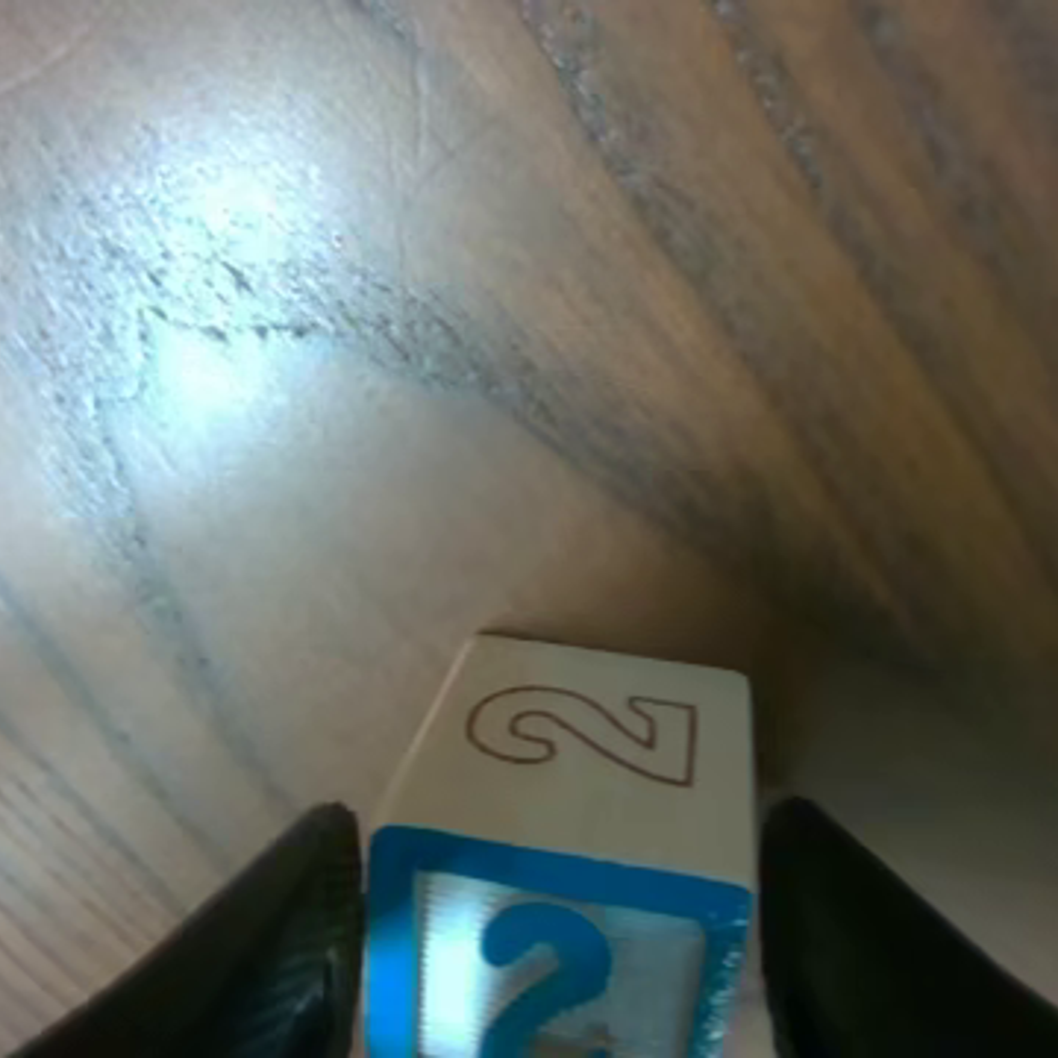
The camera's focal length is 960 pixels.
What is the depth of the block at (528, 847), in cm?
7.3
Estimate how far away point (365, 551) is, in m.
0.099
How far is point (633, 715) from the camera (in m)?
0.088
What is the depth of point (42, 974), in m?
0.133
